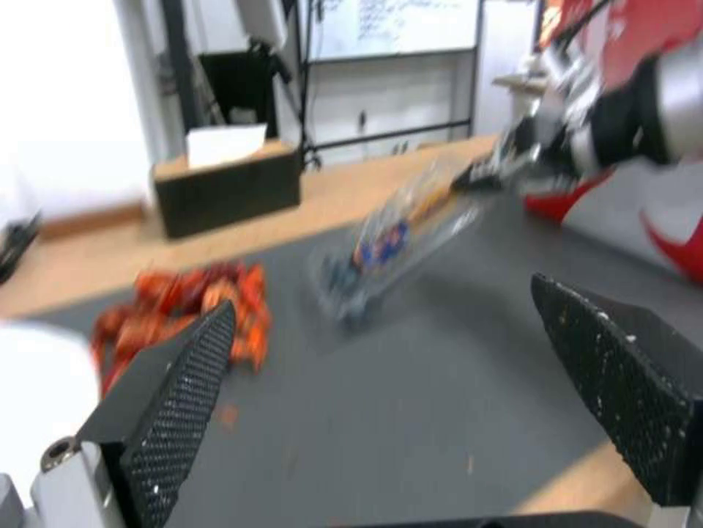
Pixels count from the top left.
**checking depth order, the spot at pixel (261, 298) or the spot at pixel (39, 372) nearer the camera?**
The spot at pixel (39, 372).

**Is the spot at pixel (439, 53) located more distant from the camera compared to the spot at pixel (490, 235)? Write 1 for yes and 0 for no.**
1

**what is distance of the spot at pixel (233, 94) to the camera
Answer in cm. Round it. Write numbers in words.**
Two hundred forty-eight centimetres.

**How far is the spot at pixel (233, 94) to the spot at pixel (354, 357)? Answer in cm. Round it. Write numbers in words.**
Two hundred forty-eight centimetres.

**Need to know the nearer one: the spot at pixel (94, 293) or the spot at pixel (354, 357).**
The spot at pixel (354, 357).

